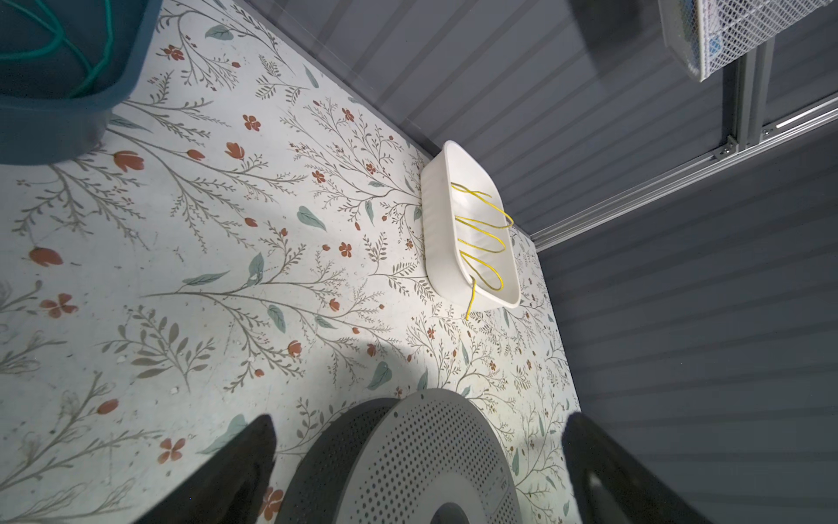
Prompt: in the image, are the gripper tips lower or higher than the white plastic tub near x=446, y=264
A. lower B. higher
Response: A. lower

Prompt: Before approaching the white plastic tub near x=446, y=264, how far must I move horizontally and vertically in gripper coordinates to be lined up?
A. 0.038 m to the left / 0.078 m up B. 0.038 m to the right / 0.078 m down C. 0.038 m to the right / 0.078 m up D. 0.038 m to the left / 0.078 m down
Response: B. 0.038 m to the right / 0.078 m down

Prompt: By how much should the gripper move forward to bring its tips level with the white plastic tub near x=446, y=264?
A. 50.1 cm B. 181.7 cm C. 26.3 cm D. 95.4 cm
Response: C. 26.3 cm

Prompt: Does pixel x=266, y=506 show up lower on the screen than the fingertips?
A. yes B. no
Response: A. yes

